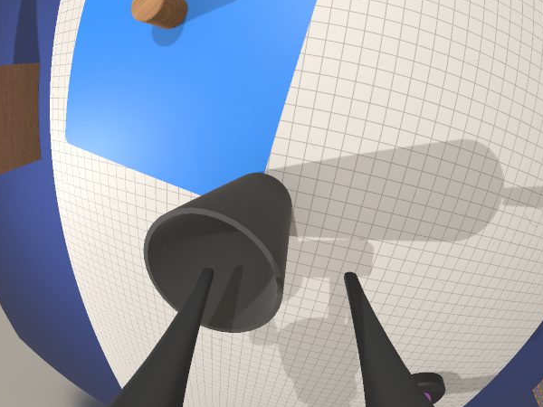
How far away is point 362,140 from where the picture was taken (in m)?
0.201

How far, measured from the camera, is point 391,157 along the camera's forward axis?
0.659 feet

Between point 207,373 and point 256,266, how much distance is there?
290 mm

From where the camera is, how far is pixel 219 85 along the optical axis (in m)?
0.209

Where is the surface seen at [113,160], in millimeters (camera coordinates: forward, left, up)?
(261, 171, 46)

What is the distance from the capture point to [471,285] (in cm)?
22.2

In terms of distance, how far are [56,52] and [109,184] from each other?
0.621ft

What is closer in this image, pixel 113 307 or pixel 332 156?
pixel 332 156

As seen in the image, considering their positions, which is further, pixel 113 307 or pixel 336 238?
pixel 113 307

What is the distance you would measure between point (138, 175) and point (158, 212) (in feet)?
0.146

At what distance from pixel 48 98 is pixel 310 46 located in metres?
1.657

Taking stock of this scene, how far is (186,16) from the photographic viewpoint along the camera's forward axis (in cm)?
19.1

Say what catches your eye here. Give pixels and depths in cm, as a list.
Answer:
- cylinder [158, 6]: 15.7 cm
- cup [225, 251]: 21.5 cm

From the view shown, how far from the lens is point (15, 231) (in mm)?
1691

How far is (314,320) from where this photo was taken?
27.8 centimetres

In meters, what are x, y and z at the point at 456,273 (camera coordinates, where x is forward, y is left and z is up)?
(0.222, -0.182, -0.070)

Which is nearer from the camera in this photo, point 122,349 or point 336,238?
point 336,238

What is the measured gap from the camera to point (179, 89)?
0.218 metres
